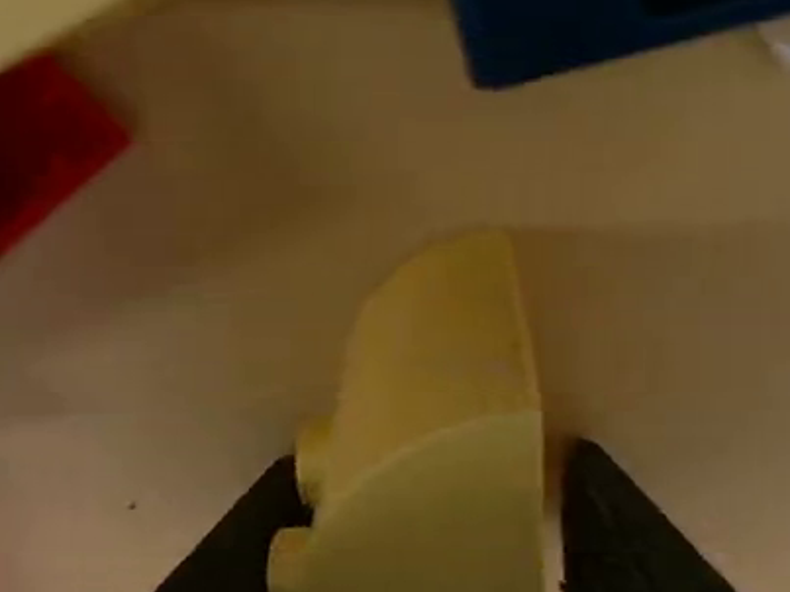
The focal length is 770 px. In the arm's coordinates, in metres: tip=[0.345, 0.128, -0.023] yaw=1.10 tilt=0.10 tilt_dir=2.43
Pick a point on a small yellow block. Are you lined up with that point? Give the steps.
Small yellow block: at (436, 538)
Going straight down, the gripper lands at: (436, 489)
Offset right in the picture ≈ -0.001 m
Offset up in the picture ≈ 0.017 m (measured parallel to the ground, though from here the point appears below the landing spot)
Picture right, in the arm's axes = (cos(yaw), sin(yaw)) = (cos(1.10), sin(1.10)) = (0.454, 0.891)
Picture up, in the arm's axes = (-sin(yaw), cos(yaw)) = (-0.891, 0.454)
Move = offset right × picture right + offset up × picture up = -0.001 × (0.454, 0.891) + 0.017 × (-0.891, 0.454) = (-0.016, 0.007) m
Target = tip + move = (0.345, 0.128) + (-0.016, 0.007) = (0.329, 0.135) m
Distance to move = √((-0.016)² + 0.007²) = 0.017 m
Lined up (within 0.02 m)? 0.017 < 0.02, so yes
